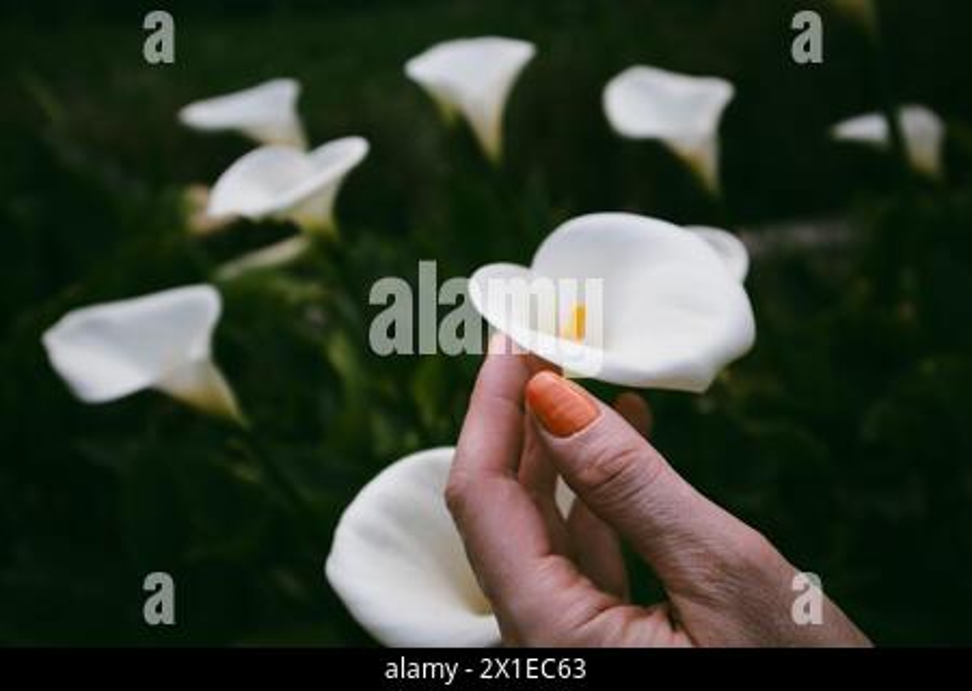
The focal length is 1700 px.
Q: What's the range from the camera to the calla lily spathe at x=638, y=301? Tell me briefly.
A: Roughly 419 millimeters from the viewpoint.
